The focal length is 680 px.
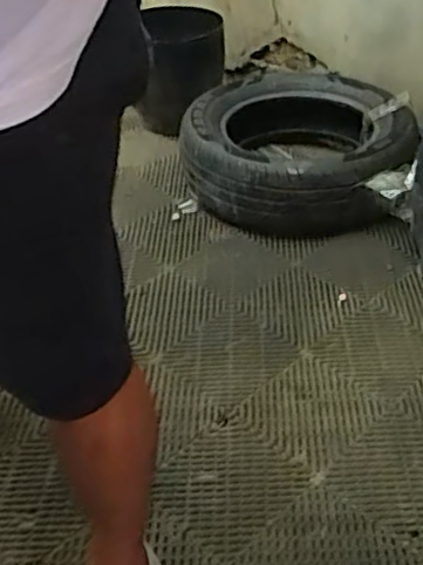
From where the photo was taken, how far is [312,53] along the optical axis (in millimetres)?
2048

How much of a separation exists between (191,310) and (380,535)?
60.4 cm

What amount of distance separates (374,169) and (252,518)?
32.66 inches

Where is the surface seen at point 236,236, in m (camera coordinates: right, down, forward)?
(0.060, -0.108, 1.597)

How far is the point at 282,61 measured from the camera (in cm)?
216.5

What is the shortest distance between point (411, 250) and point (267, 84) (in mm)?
671

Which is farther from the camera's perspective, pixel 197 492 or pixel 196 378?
pixel 196 378

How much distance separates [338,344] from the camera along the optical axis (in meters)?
1.296

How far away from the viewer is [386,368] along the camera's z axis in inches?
48.26

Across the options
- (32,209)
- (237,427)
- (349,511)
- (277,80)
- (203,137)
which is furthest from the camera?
(277,80)

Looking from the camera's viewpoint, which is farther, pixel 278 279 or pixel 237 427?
pixel 278 279

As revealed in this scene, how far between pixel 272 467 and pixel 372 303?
1.414 feet

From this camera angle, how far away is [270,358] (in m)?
1.285

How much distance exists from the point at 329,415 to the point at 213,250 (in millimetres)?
538

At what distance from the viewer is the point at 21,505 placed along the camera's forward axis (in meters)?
1.081

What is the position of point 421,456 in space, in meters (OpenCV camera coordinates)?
(0.340, 0.282, 1.079)

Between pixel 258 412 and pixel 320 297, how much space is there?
1.080 feet

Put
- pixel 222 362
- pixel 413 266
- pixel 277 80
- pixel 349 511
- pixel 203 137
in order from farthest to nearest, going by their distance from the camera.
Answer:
1. pixel 277 80
2. pixel 203 137
3. pixel 413 266
4. pixel 222 362
5. pixel 349 511

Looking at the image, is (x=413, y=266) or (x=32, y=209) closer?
(x=32, y=209)

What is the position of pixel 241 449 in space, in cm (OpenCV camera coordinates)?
(5.2, 27.3, 112.5)

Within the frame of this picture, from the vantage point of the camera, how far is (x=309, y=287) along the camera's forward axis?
144.3 cm

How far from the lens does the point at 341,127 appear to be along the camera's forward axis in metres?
1.728

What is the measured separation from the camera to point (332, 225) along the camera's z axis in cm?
158.2
